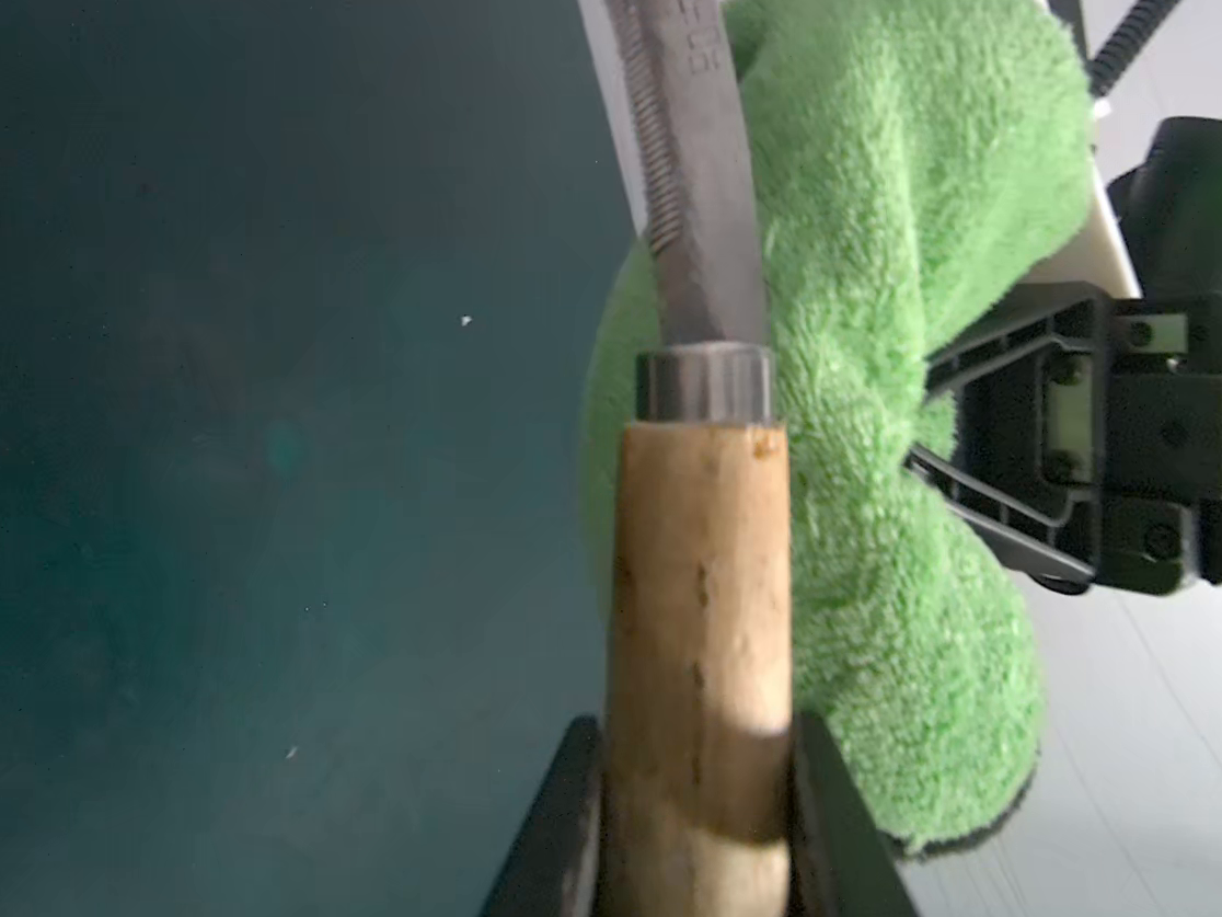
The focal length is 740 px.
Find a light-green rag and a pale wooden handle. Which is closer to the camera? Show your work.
Light-green rag: pixel (909, 73), depth ~ 12.2 cm
Pale wooden handle: pixel (696, 649), depth ~ 6.8 cm
Depths: 6.8 < 12.2
Closer to the camera: pale wooden handle
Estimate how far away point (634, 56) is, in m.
0.081
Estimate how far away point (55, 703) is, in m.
0.140
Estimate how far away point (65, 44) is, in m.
0.167
